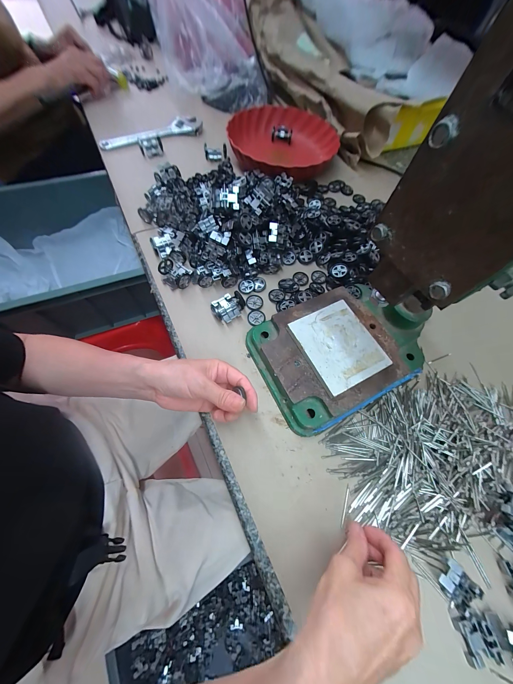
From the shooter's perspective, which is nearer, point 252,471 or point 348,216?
point 252,471

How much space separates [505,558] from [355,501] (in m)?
0.169

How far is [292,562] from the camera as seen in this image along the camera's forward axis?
24.6cm

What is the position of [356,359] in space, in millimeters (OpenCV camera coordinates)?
(125, 22, 293)

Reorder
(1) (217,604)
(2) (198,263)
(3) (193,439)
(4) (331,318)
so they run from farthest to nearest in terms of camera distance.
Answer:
1. (3) (193,439)
2. (1) (217,604)
3. (2) (198,263)
4. (4) (331,318)

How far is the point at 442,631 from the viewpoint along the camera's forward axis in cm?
23.3

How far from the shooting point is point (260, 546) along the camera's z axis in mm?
250

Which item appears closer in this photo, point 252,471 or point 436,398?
point 252,471

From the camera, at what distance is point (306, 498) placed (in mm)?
270

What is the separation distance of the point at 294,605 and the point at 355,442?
17.3cm

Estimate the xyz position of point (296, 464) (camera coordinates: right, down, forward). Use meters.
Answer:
(0.049, 0.149, 0.285)

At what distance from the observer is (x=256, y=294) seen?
0.384m

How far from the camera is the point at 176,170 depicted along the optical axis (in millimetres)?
460

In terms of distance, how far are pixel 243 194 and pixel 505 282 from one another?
1.262 feet

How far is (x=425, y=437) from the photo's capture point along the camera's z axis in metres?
0.296

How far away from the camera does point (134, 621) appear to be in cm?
32.3

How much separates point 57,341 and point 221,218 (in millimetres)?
302

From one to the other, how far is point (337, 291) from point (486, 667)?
41.5cm

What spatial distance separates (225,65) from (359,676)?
104.2 centimetres

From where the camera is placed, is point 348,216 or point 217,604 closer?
point 348,216

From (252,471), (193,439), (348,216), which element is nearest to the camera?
(252,471)

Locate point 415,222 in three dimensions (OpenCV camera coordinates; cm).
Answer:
(9.7, -7.3, 14.3)

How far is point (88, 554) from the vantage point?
0.893ft
